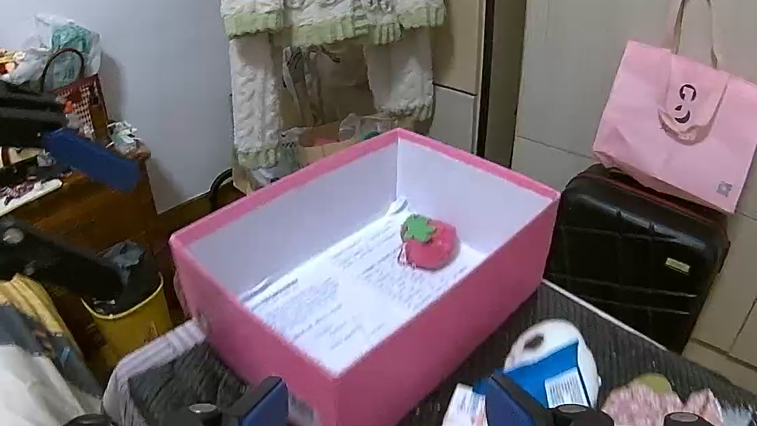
Compared with the pink box near (256, 252), is the strawberry plush the object that calls for a wider grip from the robot hand?
no
If a list named the pink box near (256, 252) as the compact one and the strawberry plush as the bulky one, would the list contain an error?
yes
